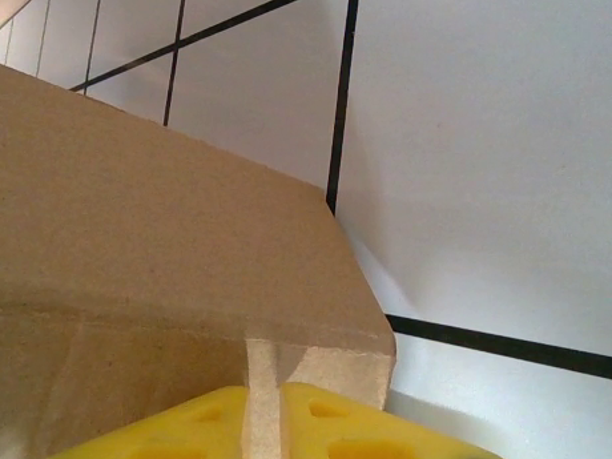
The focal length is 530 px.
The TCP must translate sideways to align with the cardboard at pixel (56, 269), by 0.030 meters left.
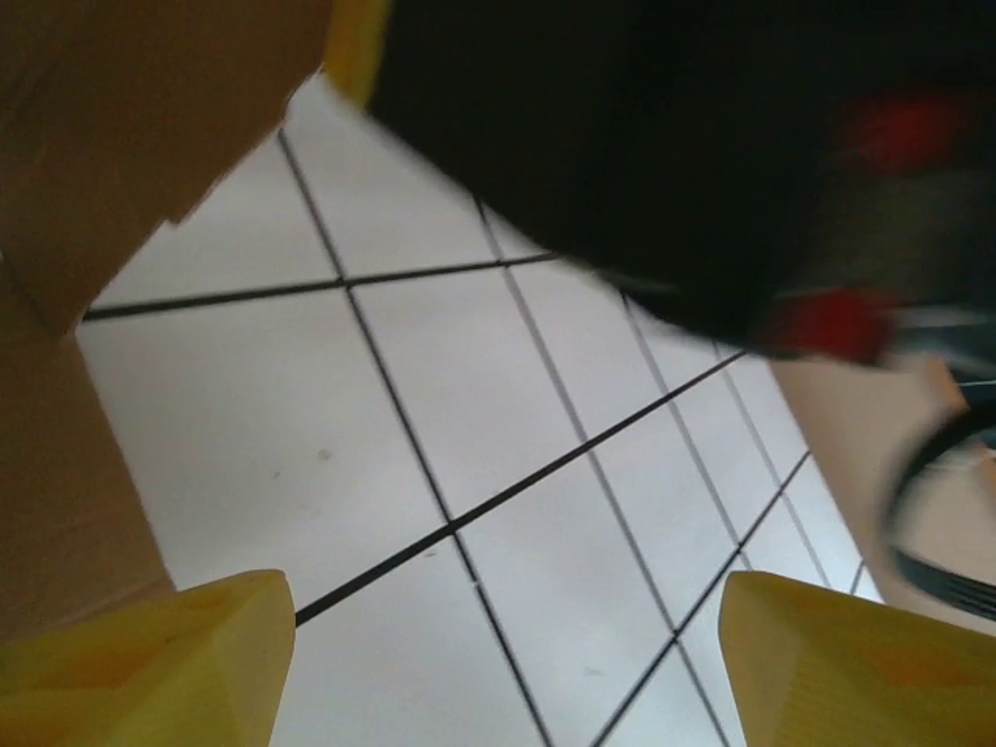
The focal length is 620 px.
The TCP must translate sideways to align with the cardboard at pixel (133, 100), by 0.071 meters left.
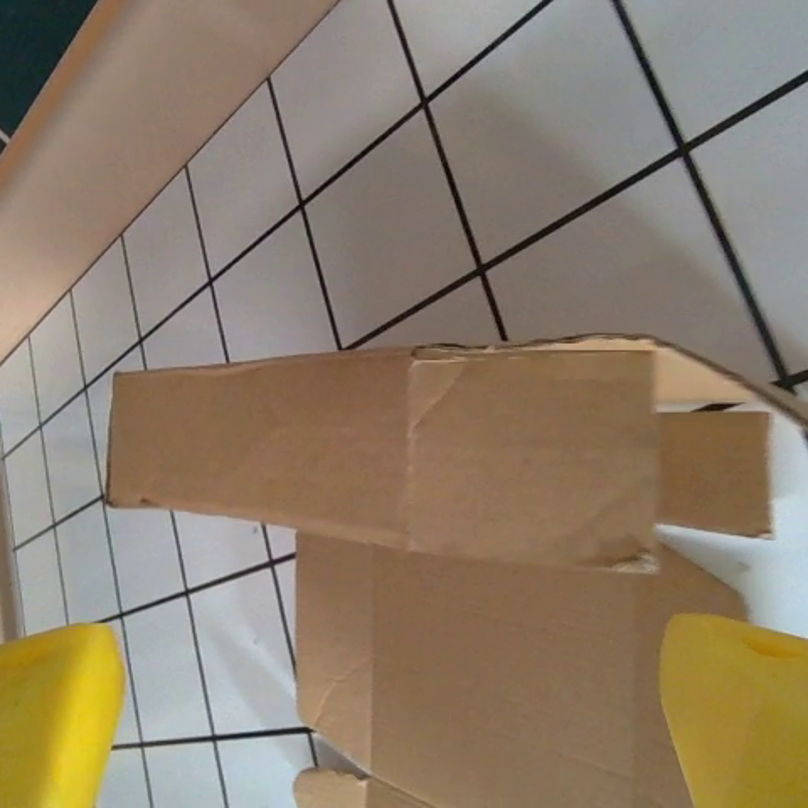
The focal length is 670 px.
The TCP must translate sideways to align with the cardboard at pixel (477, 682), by 0.047 meters right.
